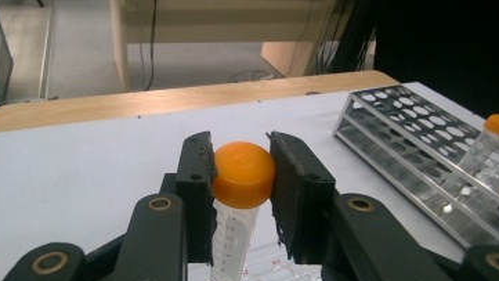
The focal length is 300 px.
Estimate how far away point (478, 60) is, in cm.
104.8
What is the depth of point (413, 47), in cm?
128.2
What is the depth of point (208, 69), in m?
2.139
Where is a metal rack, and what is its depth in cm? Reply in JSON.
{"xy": [411, 139], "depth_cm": 33.9}
